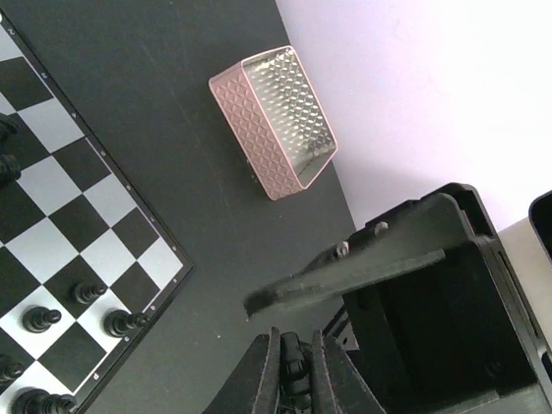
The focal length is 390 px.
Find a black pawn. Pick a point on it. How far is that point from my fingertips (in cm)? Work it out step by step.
Where the fingertips would meet: at (297, 355), depth ≈ 9.6 cm
Black pawn: at (38, 318), depth ≈ 22.3 cm
Ahead = object depth − fingertip depth = 22.3 − 9.6 = 12.7 cm
Right of the fingertips ≈ -15.0 cm
Down from the fingertips ≈ 2.3 cm
Straight-line distance = √(ahead² + right² + down²) = √(12.7² + (-15.0)² + 2.3²) = 19.8 cm
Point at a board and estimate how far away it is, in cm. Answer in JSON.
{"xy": [69, 224], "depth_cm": 26.1}
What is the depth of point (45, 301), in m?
0.236
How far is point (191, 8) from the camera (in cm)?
46.6
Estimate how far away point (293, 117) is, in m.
0.611
